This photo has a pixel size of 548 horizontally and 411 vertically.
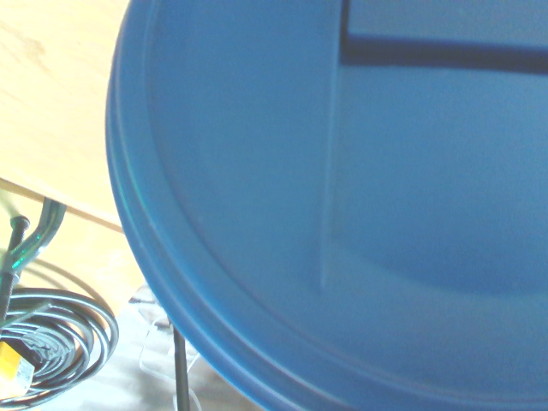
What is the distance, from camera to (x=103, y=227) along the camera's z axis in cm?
56.9

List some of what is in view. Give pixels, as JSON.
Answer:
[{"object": "blue lid", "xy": [342, 189]}]

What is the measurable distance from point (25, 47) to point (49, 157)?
76 millimetres

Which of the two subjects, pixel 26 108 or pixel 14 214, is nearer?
pixel 26 108

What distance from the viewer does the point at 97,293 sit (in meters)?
0.631

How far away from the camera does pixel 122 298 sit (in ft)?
2.124

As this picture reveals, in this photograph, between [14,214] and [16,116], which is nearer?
[16,116]

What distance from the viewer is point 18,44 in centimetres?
29.1

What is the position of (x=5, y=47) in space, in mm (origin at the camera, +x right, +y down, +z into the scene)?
(-150, -85, 291)

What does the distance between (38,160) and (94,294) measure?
0.325 m

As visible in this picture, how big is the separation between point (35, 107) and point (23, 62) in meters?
0.030

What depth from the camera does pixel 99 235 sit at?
1.889 ft

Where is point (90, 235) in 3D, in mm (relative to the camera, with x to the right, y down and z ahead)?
(-203, 39, 573)

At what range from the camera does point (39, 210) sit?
1.804 ft

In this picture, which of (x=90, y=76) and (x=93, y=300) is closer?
(x=90, y=76)

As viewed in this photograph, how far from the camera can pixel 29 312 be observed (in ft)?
1.852

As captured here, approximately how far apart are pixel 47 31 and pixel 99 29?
2.8 centimetres

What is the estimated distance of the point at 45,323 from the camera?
59.7 cm
